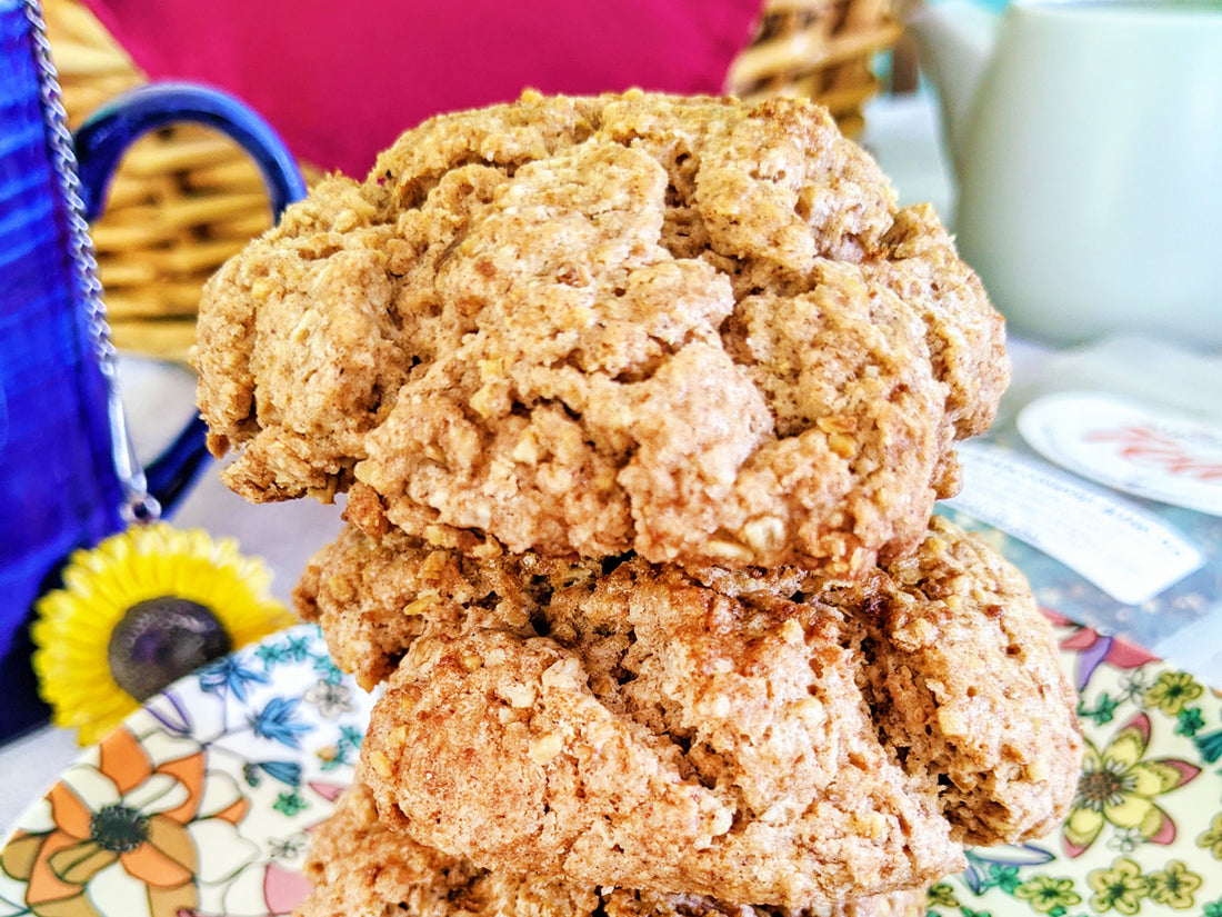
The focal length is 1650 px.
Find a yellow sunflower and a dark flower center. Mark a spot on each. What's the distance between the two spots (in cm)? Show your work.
Yellow sunflower: pixel (146, 620), depth ≈ 22.9 cm
Dark flower center: pixel (162, 644), depth ≈ 22.9 cm
Offset across the image ≈ 0.4 cm
Depth offset = 22.9 - 22.9 = 0.0 cm
Total distance = √(offset across the image² + depth offset²) = √(0.4² + 0.0²) = 0.4 cm
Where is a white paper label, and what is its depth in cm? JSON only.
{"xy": [1074, 524], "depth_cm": 26.7}
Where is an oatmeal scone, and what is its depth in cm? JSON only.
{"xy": [611, 338], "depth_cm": 15.3}
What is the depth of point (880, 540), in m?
0.152
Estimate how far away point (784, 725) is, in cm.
16.0
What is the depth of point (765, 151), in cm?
16.6
